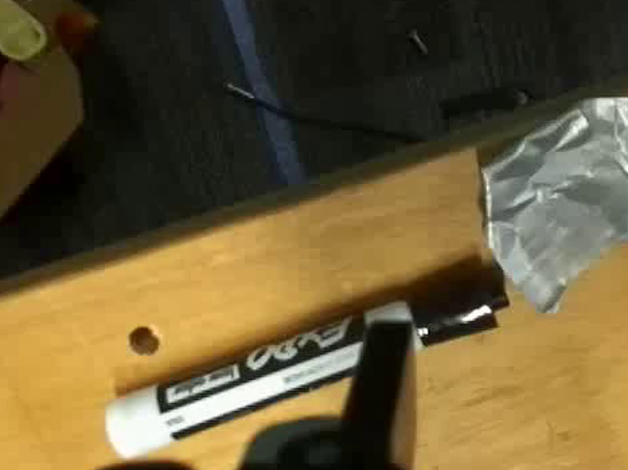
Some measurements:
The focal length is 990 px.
Prompt: Looking at this photo, what's the depth of the surface at (238, 384)? Tell me briefly.
Response: 29.5 cm or so.

Prompt: 70 cm — is the surface at (12, 53) closer than that to the camera? Reply YES or NO.
Response: NO

Prompt: How far is the surface at (81, 144) from the surface at (269, 109)? Answer in a sentence.
Response: It comes to 21.3 cm.

Prompt: Can you estimate how far the surface at (12, 53) is from the surface at (444, 125)? Tell me briefly.
Response: Just about 45.9 cm.

Prompt: Depth to the surface at (444, 125), please. Answer in a sentence.
Response: It's roughly 115.2 cm from the lens.

Prompt: Report the depth value at the surface at (106, 4). Tell me briefly.
Response: Somewhere near 112.8 cm.

